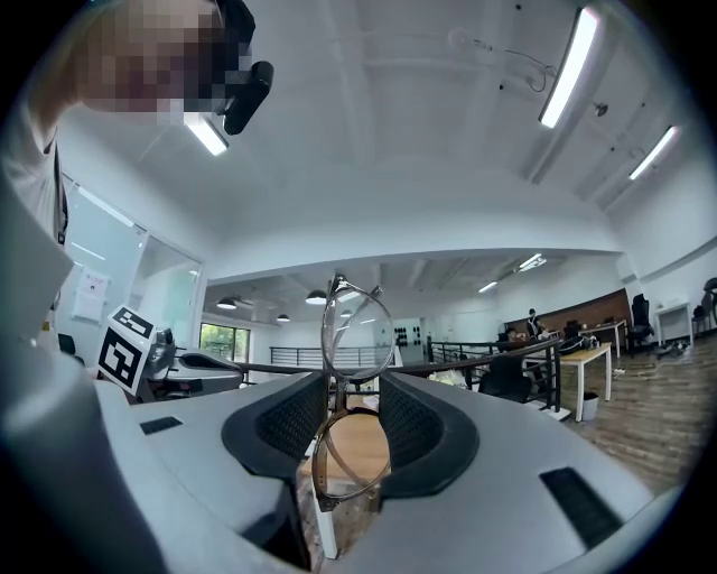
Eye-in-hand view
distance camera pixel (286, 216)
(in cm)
229.9 cm.
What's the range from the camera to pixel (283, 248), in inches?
83.8 in.
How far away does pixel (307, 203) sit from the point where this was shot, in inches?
90.8 in.
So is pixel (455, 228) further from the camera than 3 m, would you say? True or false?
False.
